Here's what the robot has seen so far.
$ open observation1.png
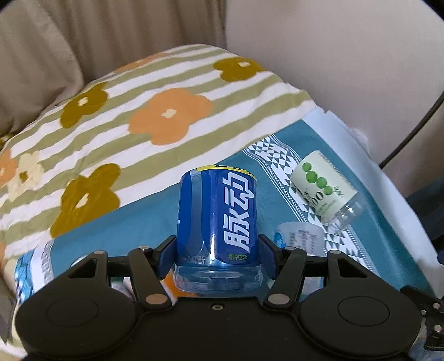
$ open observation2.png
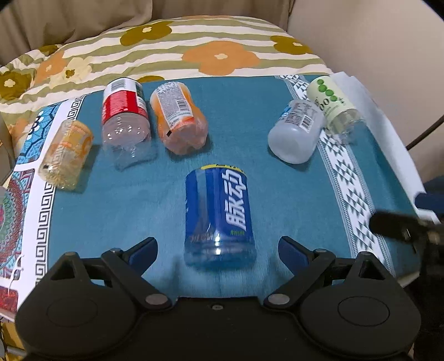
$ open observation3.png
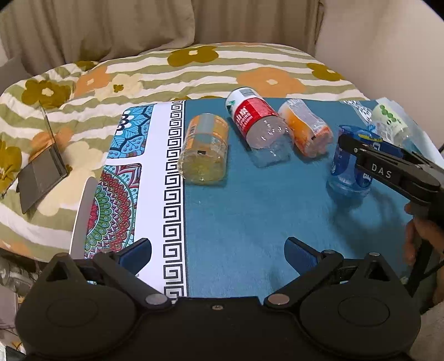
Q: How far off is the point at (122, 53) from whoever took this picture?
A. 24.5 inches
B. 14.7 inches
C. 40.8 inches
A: C
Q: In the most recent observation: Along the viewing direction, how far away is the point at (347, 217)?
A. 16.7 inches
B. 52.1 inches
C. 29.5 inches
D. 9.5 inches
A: D
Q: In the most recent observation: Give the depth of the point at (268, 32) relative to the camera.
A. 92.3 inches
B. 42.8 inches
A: B
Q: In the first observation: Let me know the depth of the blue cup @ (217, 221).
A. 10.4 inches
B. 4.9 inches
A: B
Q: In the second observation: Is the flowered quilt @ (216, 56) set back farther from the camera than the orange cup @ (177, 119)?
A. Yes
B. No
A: A
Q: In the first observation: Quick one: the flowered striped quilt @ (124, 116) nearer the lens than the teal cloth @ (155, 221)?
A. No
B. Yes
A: A
